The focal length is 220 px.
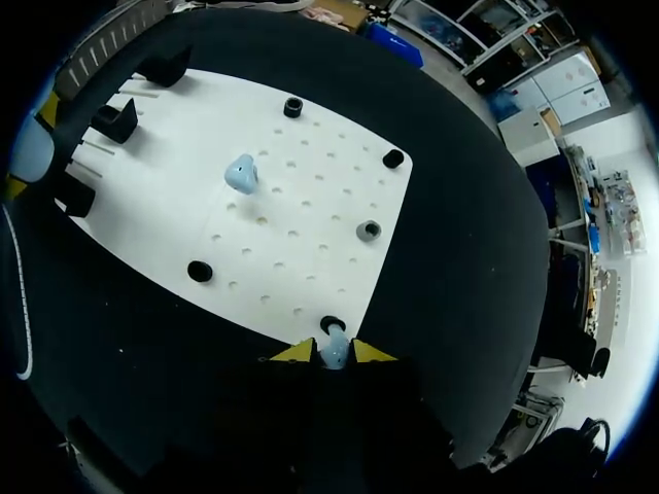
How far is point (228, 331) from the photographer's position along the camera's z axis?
11.5cm

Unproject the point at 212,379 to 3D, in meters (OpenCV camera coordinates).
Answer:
(-0.079, 0.078, 0.109)

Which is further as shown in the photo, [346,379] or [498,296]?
[498,296]

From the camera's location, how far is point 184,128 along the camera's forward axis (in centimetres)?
10.4

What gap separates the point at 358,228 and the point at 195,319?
0.12 m

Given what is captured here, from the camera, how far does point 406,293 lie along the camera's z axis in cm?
15.1

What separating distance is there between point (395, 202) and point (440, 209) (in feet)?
0.17

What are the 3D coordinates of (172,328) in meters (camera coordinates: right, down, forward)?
(-0.101, 0.044, 0.103)

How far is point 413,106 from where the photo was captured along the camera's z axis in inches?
6.85

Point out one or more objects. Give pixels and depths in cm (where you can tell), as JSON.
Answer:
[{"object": "white board", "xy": [309, 206], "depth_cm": 12.7}, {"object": "light blue earbud", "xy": [334, 359]}]

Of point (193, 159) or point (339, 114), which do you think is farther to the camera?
point (339, 114)

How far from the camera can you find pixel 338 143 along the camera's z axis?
0.14 metres

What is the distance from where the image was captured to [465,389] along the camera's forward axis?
0.566ft

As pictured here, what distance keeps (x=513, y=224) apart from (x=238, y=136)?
31.9 cm

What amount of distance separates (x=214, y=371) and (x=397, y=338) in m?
0.13

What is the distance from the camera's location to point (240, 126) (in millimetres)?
116

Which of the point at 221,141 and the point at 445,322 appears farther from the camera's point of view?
the point at 445,322

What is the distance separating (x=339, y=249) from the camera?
13.1cm
